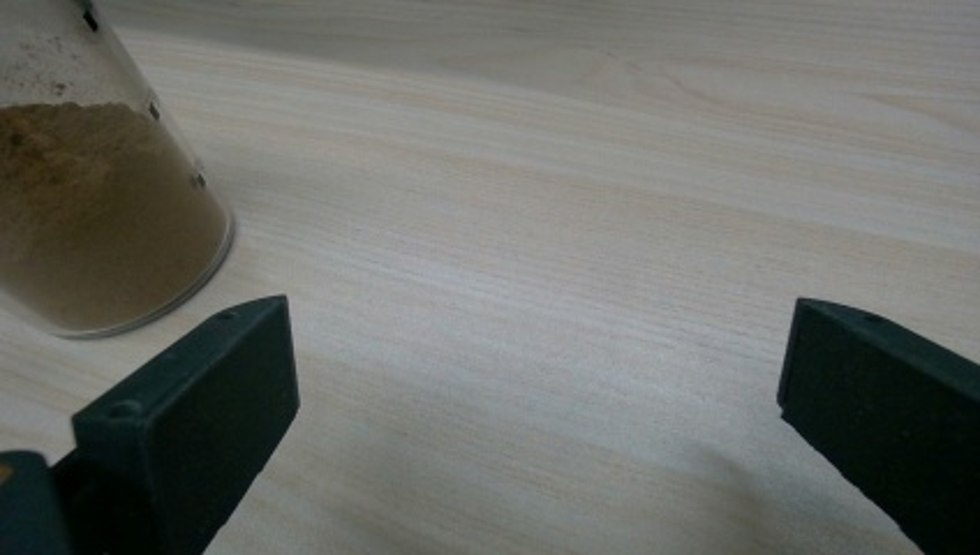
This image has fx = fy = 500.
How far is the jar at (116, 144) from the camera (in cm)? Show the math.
Real size ≈ 9.2 cm
Opposite edges: (116, 38), (116, 331)
Size in pixels = 331 − 38 = 293 px
Distance from the camera = focal length × real size / size in pixels = 500 × 9.2 / 293 = 15.7 cm
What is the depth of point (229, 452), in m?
0.070
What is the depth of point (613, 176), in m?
0.206
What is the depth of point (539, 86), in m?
0.249
